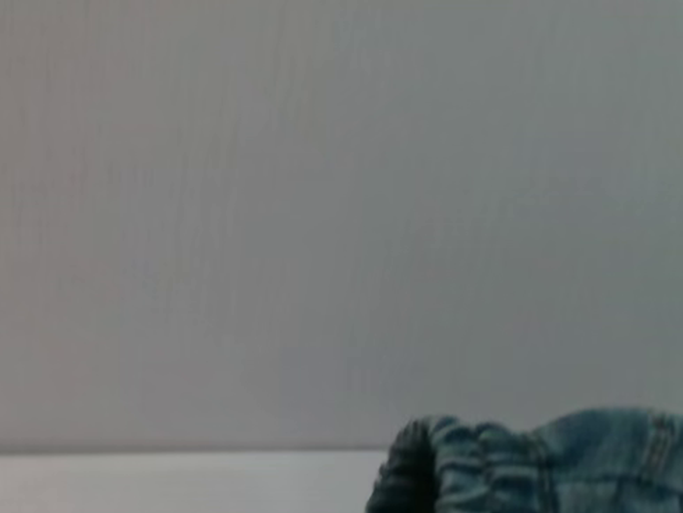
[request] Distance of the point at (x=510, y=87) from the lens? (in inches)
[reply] 12.2
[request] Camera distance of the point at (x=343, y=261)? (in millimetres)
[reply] 334
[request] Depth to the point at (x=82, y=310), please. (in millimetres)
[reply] 320
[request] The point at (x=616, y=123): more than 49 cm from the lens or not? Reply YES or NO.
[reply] NO
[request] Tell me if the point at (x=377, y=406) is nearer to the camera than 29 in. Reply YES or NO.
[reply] YES
